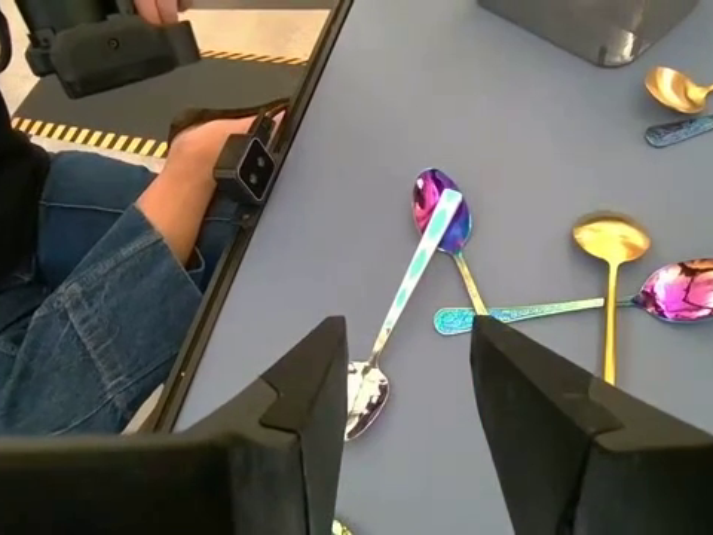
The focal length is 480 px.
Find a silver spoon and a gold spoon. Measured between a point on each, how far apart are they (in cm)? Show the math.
Silver spoon: pixel (369, 387), depth ≈ 32.8 cm
Gold spoon: pixel (609, 237), depth ≈ 34.1 cm
Gap across the image ≈ 20.1 cm
Depth gap = 34.1 - 32.8 = 1.3 cm
Distance = √(gap across the image² + depth gap²) = √(20.1² + 1.3²) = 20.1 cm
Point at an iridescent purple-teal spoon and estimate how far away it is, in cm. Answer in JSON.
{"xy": [431, 183], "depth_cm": 37.5}
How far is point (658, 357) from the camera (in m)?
0.310
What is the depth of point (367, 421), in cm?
31.9
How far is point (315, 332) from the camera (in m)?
0.096
